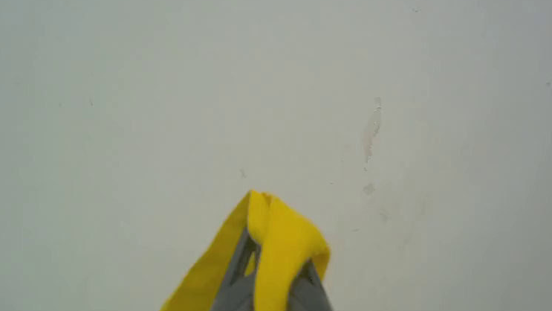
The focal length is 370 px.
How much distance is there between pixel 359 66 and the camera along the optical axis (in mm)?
498

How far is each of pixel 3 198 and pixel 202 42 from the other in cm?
29.3

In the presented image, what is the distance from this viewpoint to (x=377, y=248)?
0.517 metres

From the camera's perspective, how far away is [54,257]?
436mm

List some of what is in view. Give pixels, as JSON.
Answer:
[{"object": "garment", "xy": [284, 229]}]

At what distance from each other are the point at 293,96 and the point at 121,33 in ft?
0.706

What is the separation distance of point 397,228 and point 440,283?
11.6 centimetres

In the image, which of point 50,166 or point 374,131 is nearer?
point 50,166

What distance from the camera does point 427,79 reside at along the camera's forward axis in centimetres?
51.9

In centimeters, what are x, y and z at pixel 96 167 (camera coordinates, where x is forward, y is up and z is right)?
(43.7, -1.5, -21.2)

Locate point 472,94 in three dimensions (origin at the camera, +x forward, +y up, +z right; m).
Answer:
(0.536, 0.089, 0.287)

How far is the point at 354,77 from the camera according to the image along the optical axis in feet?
1.631

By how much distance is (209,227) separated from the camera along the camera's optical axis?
468 mm

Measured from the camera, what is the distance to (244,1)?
0.461 meters

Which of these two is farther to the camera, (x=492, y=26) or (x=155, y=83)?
(x=492, y=26)

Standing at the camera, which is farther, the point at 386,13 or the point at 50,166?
the point at 386,13

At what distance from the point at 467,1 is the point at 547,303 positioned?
508 mm

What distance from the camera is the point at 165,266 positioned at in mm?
461
